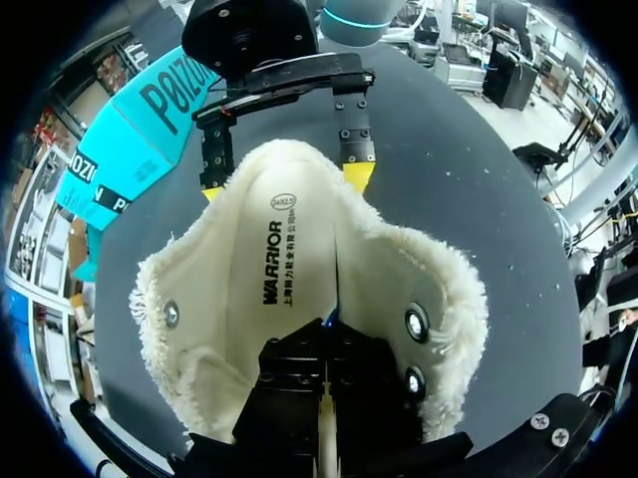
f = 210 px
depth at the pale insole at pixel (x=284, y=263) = 0.124m
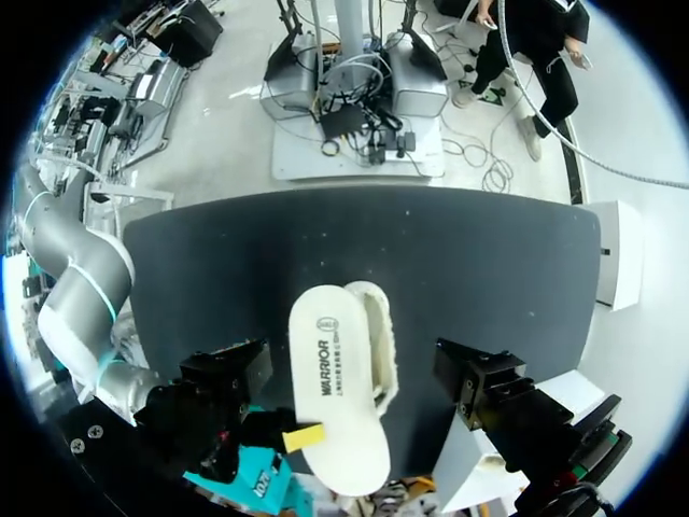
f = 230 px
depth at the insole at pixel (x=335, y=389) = 0.173m
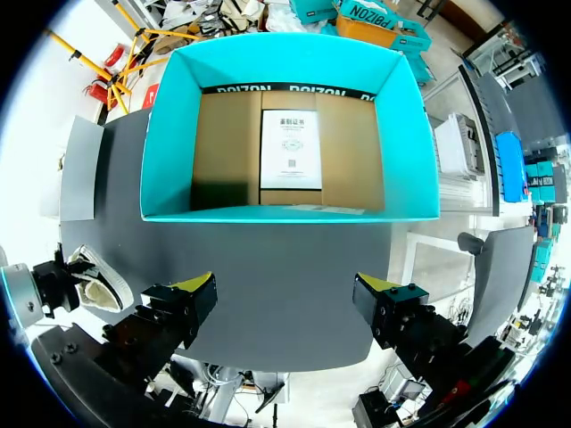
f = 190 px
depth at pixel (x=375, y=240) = 0.353m
